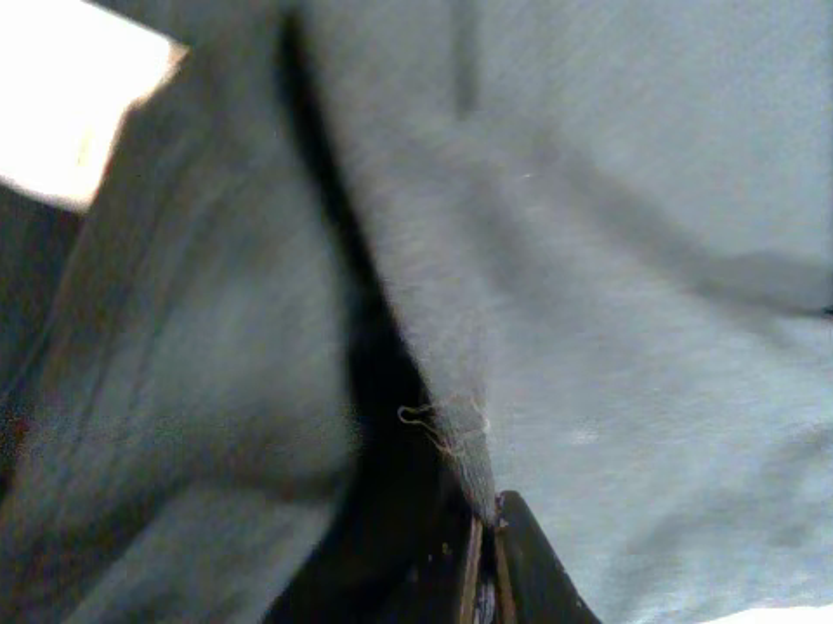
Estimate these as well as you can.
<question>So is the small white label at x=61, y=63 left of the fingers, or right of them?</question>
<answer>left</answer>
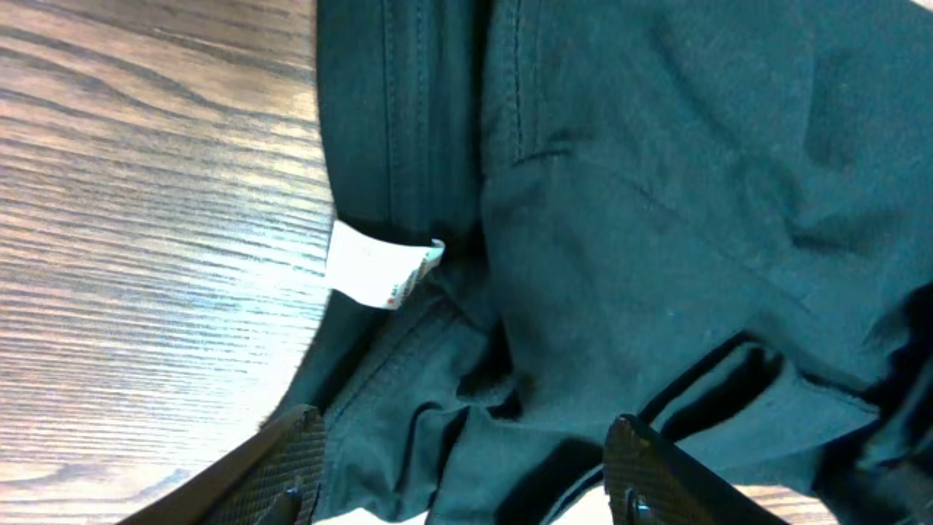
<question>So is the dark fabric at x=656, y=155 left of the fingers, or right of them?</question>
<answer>right</answer>
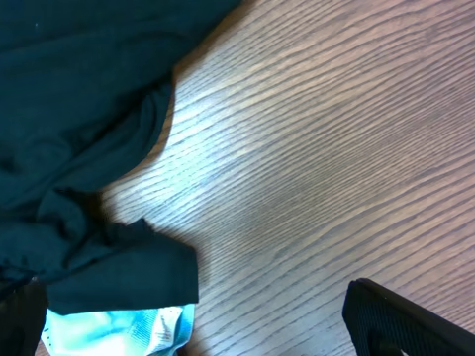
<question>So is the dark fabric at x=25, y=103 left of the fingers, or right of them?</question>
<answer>left</answer>
